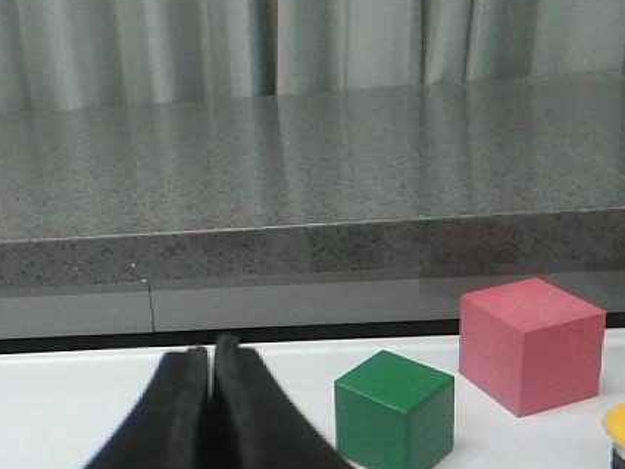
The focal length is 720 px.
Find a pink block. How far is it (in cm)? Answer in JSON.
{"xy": [528, 335], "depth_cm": 43.6}
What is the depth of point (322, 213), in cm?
55.8
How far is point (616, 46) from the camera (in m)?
1.094
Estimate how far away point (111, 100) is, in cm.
121.0
